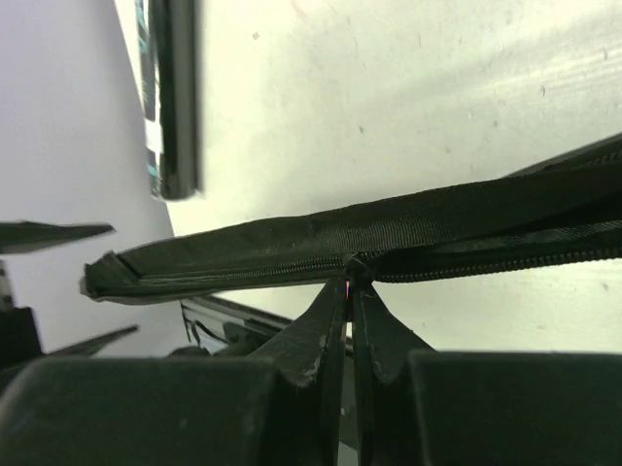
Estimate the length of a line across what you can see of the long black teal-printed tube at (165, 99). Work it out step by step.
Physical span ≈ 6.6 cm
Edges: (143, 101), (195, 97)
Span in pixels = √((195 - 143)² + (101 - 97)²) = 52 px
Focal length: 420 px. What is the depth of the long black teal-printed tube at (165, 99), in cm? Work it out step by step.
Distance from the camera = focal length × physical span / span in pixels = 420 × 6.6 / 52 = 53.3 cm
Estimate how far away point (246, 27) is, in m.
0.471
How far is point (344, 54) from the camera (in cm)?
37.8
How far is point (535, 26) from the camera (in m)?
0.260
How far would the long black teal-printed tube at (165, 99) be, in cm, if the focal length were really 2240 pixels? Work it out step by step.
Distance from the camera = focal length × physical span / span in pixels = 2240 × 6.6 / 52 = 284.3 cm
